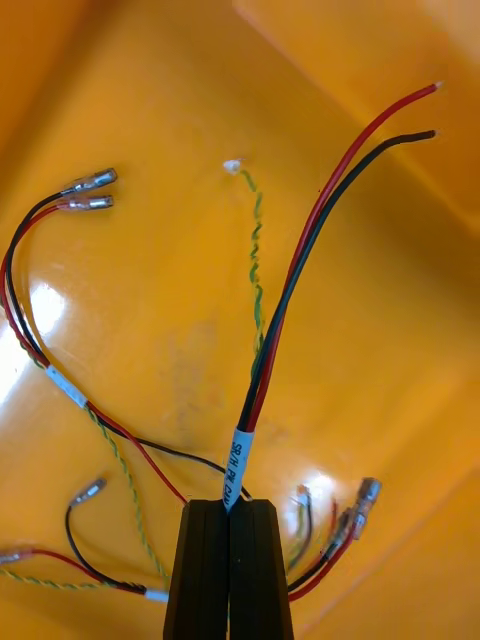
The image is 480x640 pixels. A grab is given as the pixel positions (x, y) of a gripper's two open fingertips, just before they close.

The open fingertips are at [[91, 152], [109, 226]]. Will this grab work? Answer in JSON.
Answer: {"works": true}

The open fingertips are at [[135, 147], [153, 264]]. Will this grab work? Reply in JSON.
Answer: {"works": false, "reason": "misses"}

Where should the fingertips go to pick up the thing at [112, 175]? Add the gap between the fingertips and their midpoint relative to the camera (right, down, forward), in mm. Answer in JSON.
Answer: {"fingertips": [[79, 122], [111, 254]], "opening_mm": 52, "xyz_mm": [-55, -52, 159]}

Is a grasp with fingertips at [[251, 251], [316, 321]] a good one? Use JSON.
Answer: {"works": true}

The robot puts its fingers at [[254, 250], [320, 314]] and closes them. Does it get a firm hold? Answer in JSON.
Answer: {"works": true}

